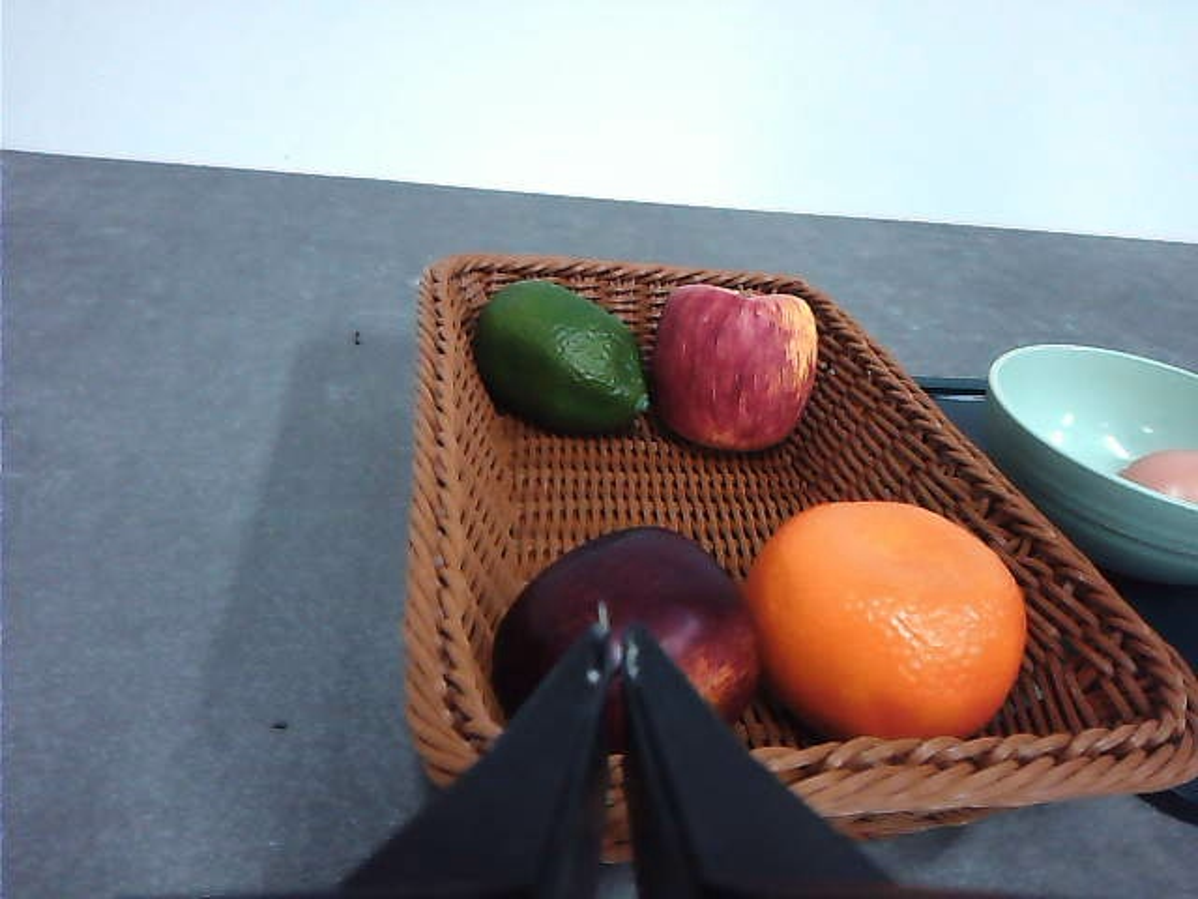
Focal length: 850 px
<question>How wide must the gripper open to fit around the apple?</question>
<answer>0.069m</answer>
<question>The egg or the basket: which one is farther away from the camera?</question>
<answer>The egg</answer>
<question>Any idea how far the basket at (x=468, y=544) is from the egg at (x=1167, y=472)?</question>
<answer>0.303m</answer>
<question>Compute the depth of the apple in camera coordinates.</question>
<answer>0.339m</answer>
